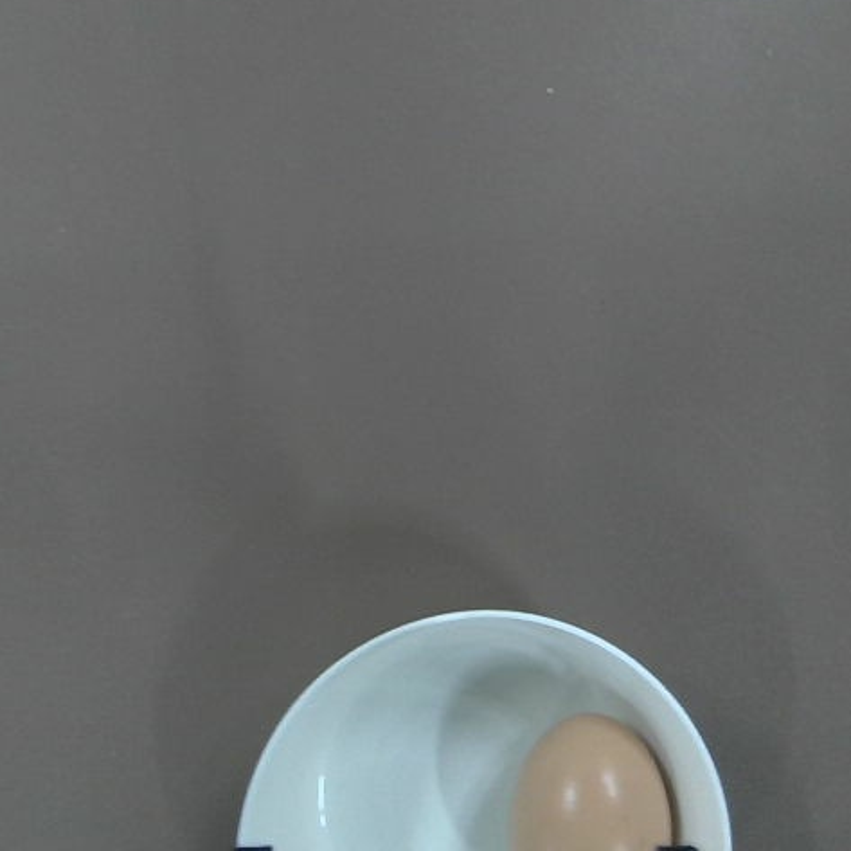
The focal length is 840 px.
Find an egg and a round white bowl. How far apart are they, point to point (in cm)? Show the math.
Egg: at (592, 792), depth ≈ 20.9 cm
Round white bowl: at (400, 751), depth ≈ 24.1 cm
Gap in the image plane ≈ 4.8 cm
Depth gap = 24.1 - 20.9 = 3.2 cm
Straight-line distance = √(gap in the image plane² + depth gap²) = √(4.8² + 3.2²) = 5.8 cm
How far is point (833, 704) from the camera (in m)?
0.253
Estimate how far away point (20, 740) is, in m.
0.244
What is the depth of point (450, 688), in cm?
24.3
